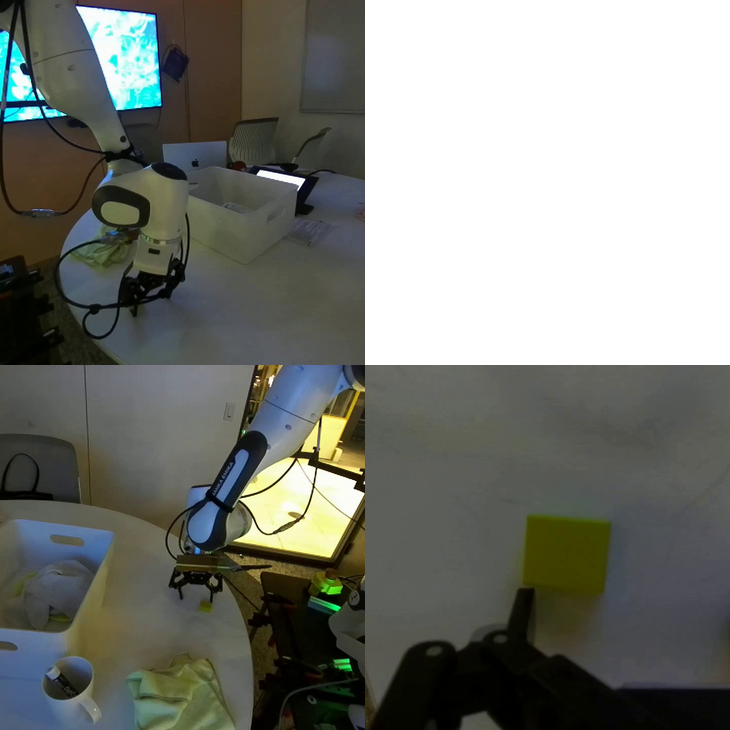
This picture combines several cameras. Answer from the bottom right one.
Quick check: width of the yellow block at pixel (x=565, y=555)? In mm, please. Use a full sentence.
Edge to edge, the yellow block at pixel (x=565, y=555) spans 33 mm.

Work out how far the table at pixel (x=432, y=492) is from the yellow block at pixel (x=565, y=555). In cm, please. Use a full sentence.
Going straight from the table at pixel (x=432, y=492) to the yellow block at pixel (x=565, y=555) covers 6.6 cm.

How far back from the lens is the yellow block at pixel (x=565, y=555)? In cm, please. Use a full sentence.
In this image, the depth of the yellow block at pixel (x=565, y=555) is roughly 14.3 cm.

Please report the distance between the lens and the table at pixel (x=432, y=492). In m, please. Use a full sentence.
The distance between the lens and the table at pixel (x=432, y=492) is 0.160 m.

